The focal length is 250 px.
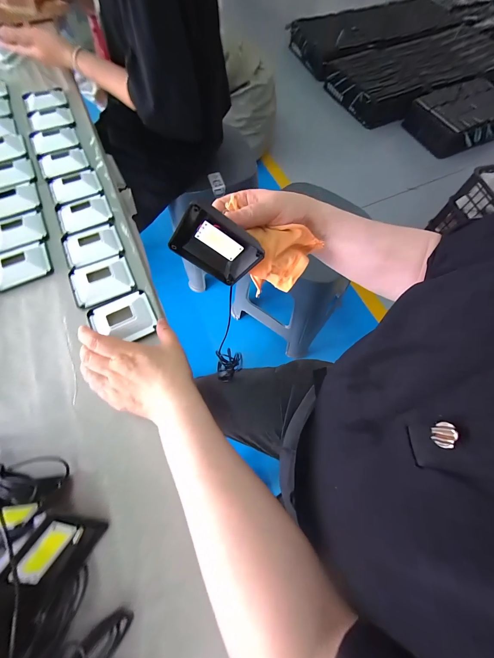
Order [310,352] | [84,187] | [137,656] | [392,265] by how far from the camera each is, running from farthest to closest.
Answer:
[310,352], [84,187], [392,265], [137,656]

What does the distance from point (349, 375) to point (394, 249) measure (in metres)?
0.184

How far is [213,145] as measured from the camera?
735mm

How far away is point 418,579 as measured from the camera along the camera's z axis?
0.415 feet

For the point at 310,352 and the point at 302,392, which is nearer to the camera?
the point at 302,392

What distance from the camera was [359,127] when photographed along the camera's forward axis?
5.893ft

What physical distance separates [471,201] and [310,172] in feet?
4.035

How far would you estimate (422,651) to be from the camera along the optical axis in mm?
123

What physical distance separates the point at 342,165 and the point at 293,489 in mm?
2237

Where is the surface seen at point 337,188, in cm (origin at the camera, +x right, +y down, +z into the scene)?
(72.4, -112.8, 198.4)

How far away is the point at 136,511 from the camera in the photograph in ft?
0.815

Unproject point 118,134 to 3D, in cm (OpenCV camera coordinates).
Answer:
(-33.0, -50.0, 63.6)

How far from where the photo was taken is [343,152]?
1.866 m

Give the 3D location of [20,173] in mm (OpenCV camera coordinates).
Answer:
(-375, -258, 409)

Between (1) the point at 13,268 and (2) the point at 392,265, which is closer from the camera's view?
(2) the point at 392,265

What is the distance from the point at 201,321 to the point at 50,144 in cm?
68.0

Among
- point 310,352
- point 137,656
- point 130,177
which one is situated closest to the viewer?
point 137,656

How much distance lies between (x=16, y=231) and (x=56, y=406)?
26.9cm

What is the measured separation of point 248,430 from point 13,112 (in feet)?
2.541

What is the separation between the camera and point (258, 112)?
133.8 centimetres

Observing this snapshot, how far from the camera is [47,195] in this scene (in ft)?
1.335

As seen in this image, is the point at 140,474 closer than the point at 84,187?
Yes

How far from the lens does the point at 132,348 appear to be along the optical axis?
0.868 feet
